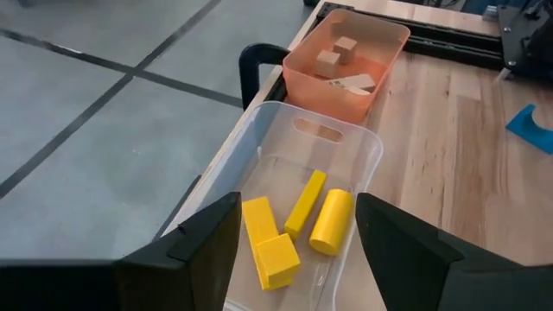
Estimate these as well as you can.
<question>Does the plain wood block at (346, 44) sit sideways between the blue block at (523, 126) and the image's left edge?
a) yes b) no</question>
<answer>a)</answer>
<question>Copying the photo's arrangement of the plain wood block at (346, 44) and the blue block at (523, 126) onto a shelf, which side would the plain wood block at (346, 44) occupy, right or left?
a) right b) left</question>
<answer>b)</answer>
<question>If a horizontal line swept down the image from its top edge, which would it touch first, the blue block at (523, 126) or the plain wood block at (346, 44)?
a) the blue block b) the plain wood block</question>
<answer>b)</answer>
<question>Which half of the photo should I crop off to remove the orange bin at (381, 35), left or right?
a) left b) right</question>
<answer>b)</answer>
